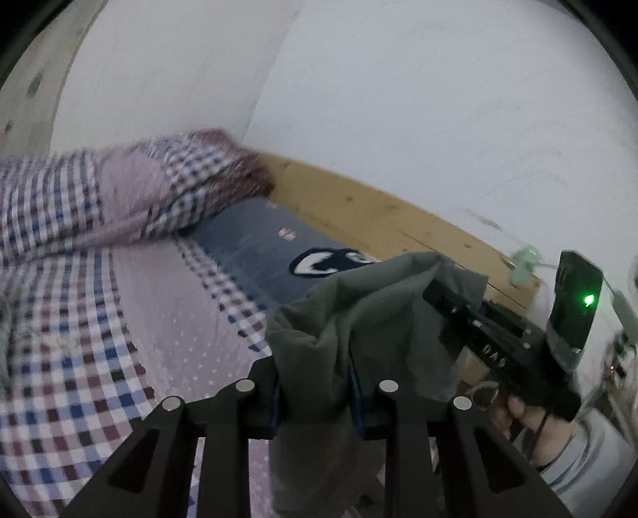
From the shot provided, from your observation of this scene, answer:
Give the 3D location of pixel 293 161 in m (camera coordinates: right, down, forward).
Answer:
(-0.086, -0.460, 0.917)

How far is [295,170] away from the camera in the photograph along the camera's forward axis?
0.913 metres

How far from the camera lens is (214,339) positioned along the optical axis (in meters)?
0.490

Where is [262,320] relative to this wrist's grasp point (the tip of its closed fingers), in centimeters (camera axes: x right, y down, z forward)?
(-12.8, 7.5, 46.6)

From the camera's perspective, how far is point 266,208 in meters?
0.857

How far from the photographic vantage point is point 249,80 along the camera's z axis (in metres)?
1.000

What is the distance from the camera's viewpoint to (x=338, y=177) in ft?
2.664

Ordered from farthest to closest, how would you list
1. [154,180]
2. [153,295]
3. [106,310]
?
[154,180] > [153,295] > [106,310]

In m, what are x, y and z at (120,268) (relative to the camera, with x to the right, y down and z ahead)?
(-0.539, -0.021, 0.527)

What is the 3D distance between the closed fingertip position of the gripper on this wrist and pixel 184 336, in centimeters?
43.4

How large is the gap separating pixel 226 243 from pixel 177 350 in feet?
1.371

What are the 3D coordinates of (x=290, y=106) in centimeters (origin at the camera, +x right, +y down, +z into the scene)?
(-11.1, -79.0, 94.8)

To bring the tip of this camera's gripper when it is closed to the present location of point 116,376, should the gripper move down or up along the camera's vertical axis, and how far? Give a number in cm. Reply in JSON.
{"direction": "down", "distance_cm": 13.9}

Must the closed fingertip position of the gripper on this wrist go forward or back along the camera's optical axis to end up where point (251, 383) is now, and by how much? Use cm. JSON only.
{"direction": "back", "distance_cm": 5.8}

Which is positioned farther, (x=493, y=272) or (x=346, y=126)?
(x=346, y=126)

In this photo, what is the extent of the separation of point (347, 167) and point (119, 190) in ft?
2.546

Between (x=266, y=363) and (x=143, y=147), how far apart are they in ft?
3.290

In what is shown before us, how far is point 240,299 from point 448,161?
2.446 ft

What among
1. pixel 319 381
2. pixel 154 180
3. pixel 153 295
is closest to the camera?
pixel 319 381

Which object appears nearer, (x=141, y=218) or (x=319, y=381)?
(x=319, y=381)

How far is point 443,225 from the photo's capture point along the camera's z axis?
625mm

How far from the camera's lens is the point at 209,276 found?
684 millimetres

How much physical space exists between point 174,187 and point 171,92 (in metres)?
0.620

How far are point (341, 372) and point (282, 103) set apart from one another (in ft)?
4.113

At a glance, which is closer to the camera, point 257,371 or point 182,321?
point 257,371

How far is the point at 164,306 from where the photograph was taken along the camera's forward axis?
0.497 metres

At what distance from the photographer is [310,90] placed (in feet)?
2.864
